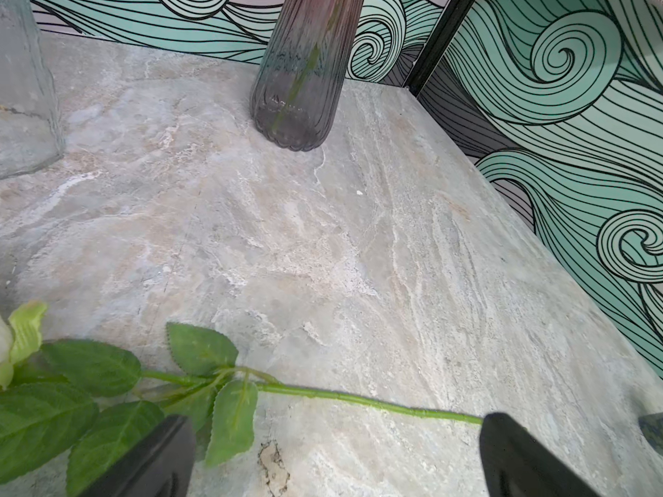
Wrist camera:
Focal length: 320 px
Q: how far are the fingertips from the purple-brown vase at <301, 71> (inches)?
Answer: 13.1
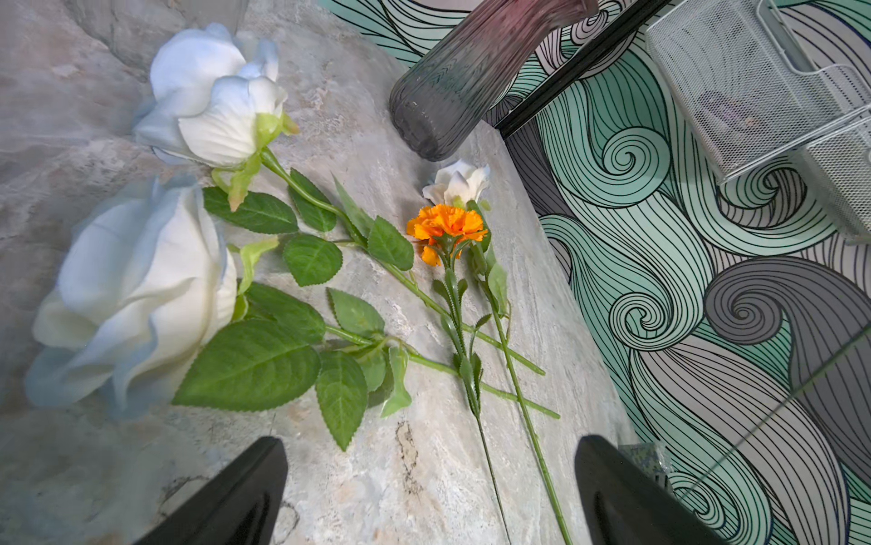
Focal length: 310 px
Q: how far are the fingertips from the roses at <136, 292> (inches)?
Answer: 4.0
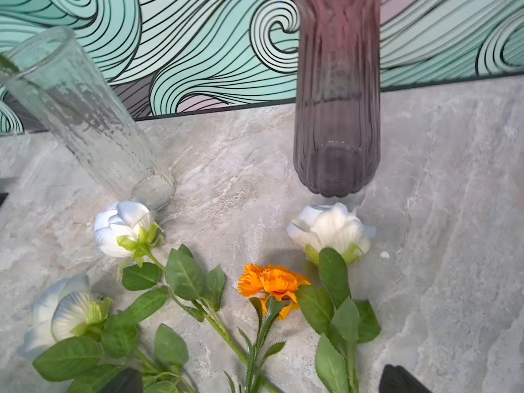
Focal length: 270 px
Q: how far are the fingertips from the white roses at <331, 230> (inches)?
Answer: 7.0
